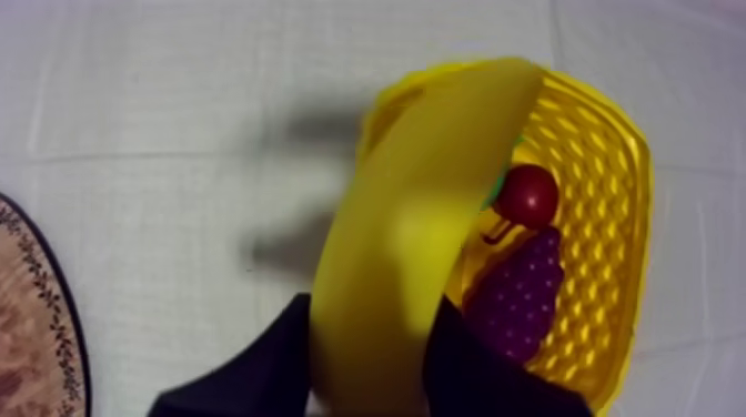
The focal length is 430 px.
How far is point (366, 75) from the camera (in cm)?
30.8
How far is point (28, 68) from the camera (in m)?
0.283
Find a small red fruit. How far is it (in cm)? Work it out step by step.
Pixel: (526, 193)
Edge pixels: (518, 223), (542, 168)
Size in the image = sqrt((542 - 518)^2 + (223 - 168)^2) = 60 px
Actual size ≈ 4.0 cm
Distance = focal length * actual size / size in the image = 430 * 4.0 / 60 = 28.7 cm
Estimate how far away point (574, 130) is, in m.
0.258
